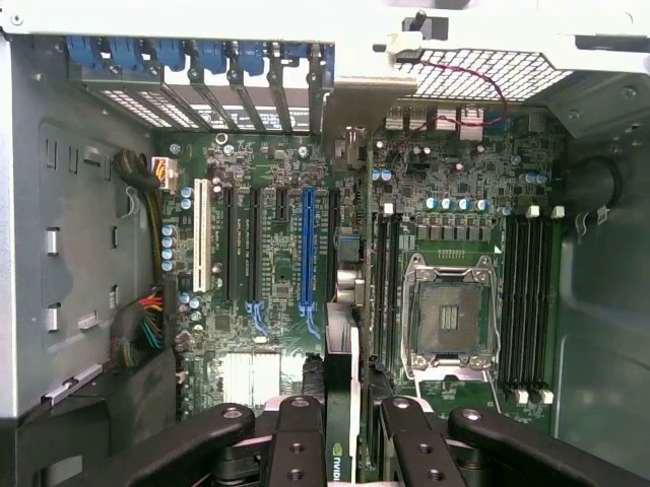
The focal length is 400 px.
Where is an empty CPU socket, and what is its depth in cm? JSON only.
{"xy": [446, 315], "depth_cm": 32.2}
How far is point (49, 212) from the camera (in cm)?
19.2
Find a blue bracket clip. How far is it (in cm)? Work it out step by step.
Pixel: (203, 56)
Opposite edges: (199, 58), (226, 56)
Size in pixels = √((226 − 199)² + (58 − 56)²) = 27 px
Actual size ≈ 1.3 cm
Depth = focal length × actual size ÷ size in pixels = 400 × 1.3 ÷ 27 = 19.3 cm
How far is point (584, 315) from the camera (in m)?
0.297
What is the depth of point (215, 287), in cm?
31.5
